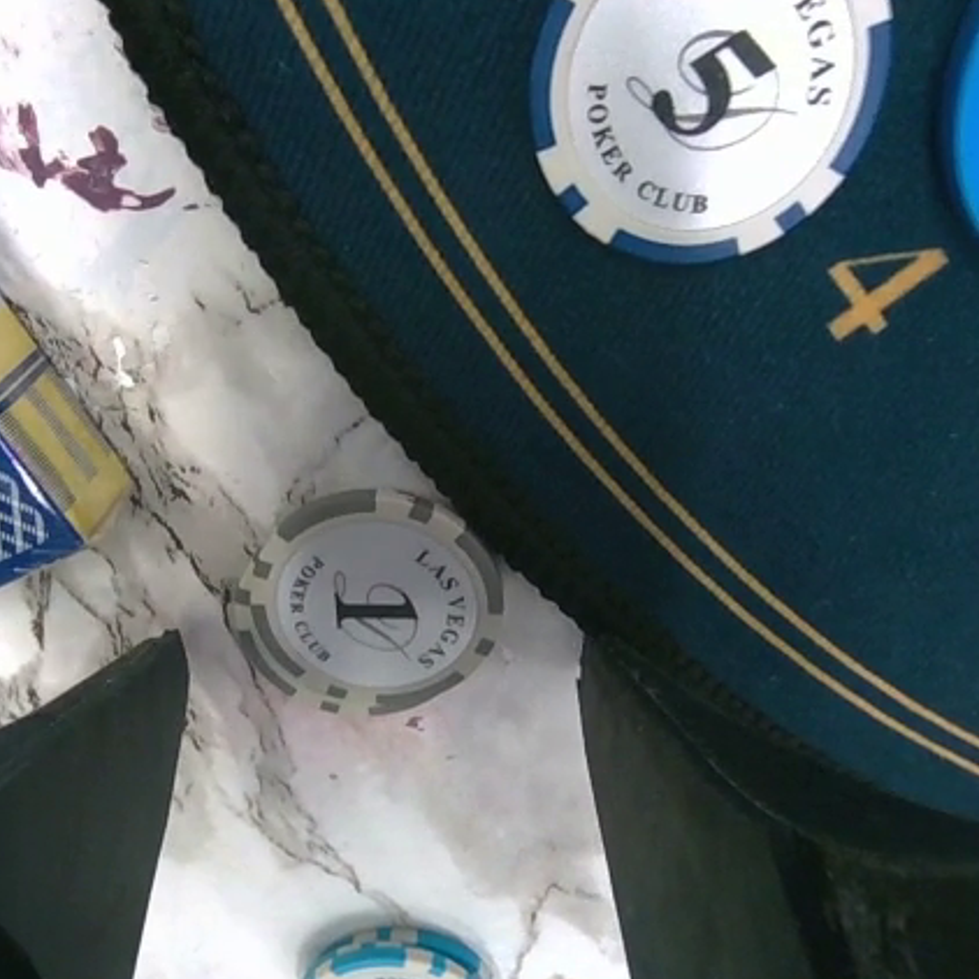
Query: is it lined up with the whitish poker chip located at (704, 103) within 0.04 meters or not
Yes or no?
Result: no
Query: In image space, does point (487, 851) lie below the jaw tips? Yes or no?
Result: Yes.
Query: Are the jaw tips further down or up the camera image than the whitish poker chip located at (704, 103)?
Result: The jaw tips are further down in the camera image.
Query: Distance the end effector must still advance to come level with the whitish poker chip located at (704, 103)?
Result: The approach depth from the fingertips to the whitish poker chip located at (704, 103) is about 2.3 centimeters.
